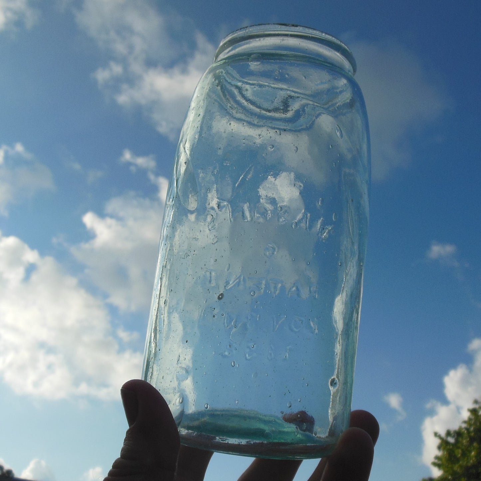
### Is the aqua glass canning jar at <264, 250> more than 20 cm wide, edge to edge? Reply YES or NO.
NO

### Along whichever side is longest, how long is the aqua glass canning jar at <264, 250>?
20.0 cm

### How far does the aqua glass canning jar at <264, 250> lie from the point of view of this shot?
32.1 cm

